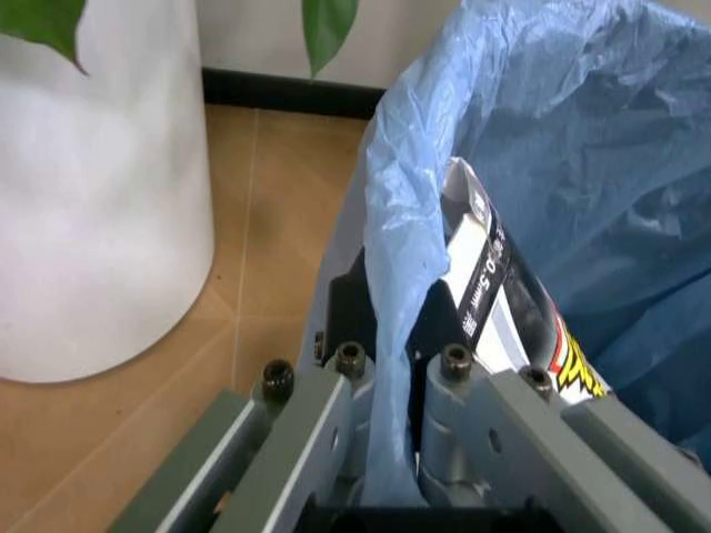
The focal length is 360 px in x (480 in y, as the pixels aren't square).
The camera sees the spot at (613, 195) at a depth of eighteen centimetres.
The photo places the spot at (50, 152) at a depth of twenty-nine centimetres.
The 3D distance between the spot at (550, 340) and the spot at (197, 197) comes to forty-five centimetres.
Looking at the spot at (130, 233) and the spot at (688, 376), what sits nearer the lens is the spot at (688, 376).
